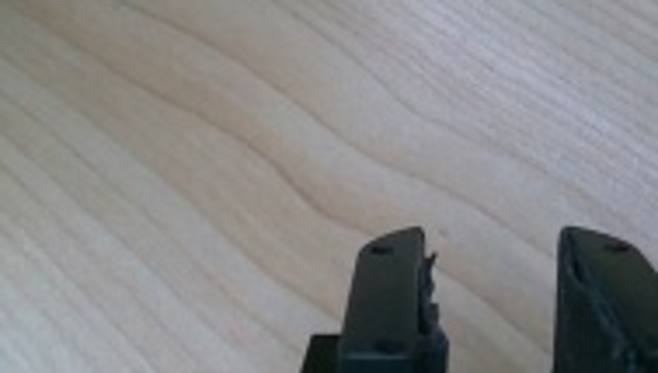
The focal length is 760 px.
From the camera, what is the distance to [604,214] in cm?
13.6

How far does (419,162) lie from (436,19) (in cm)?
3.2

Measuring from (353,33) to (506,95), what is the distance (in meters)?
0.036

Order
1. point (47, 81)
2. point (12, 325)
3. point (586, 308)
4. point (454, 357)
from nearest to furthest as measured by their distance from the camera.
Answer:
point (586, 308)
point (454, 357)
point (12, 325)
point (47, 81)

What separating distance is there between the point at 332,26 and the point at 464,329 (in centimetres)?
7.1

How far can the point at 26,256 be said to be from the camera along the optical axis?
0.160 meters

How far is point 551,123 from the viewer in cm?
14.5

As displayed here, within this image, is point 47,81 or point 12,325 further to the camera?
point 47,81

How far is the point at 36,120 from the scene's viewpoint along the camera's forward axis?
172 millimetres

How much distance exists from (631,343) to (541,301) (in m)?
0.065

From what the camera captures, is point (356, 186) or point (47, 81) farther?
point (47, 81)

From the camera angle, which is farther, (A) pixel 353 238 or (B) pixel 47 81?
(B) pixel 47 81

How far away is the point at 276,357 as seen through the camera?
140 millimetres

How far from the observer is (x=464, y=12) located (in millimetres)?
158

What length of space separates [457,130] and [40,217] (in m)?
0.087

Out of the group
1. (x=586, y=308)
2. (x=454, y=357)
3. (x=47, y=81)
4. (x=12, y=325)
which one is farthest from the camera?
(x=47, y=81)

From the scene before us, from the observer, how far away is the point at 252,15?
0.556ft

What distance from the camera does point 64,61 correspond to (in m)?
0.176

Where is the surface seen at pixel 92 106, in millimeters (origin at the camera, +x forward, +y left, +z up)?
(170, 49, 17)

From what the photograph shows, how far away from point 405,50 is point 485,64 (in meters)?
0.017

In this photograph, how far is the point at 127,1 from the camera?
0.586 ft

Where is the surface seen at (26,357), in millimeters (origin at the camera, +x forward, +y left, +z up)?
(152, 58, -33)

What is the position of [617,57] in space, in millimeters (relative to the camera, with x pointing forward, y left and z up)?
(147, -58, 26)
